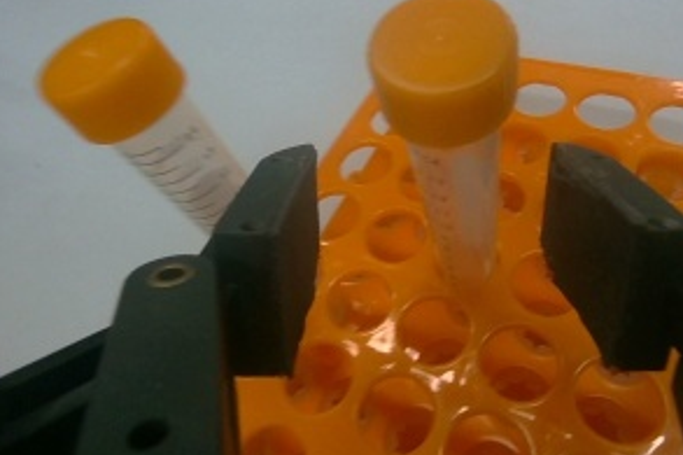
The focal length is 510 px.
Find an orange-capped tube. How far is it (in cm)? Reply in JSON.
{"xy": [441, 43], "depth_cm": 7.1}
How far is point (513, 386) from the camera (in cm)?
12.3
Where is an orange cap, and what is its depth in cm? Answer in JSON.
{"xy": [113, 73], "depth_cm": 8.0}
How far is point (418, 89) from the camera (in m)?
0.067
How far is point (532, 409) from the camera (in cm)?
11.6
